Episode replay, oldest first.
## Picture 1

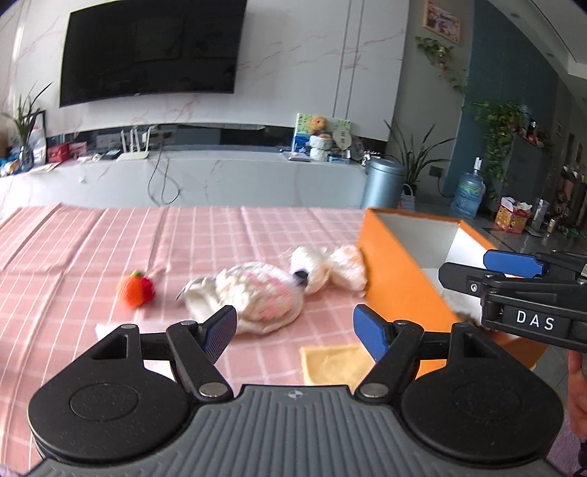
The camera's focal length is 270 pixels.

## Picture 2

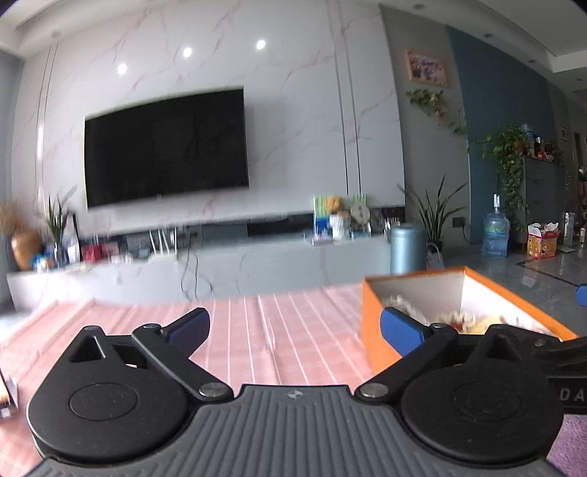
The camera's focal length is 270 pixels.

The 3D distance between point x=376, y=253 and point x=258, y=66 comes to 155.6 centimetres.
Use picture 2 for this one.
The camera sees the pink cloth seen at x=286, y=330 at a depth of 50.5 centimetres.
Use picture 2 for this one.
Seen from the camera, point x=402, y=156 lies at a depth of 192.5 centimetres.
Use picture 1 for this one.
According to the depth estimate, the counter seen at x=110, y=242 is 43.2 centimetres from the camera.
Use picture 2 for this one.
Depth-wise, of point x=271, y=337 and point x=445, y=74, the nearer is point x=271, y=337.
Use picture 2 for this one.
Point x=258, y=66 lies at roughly 163.2 centimetres from the camera.
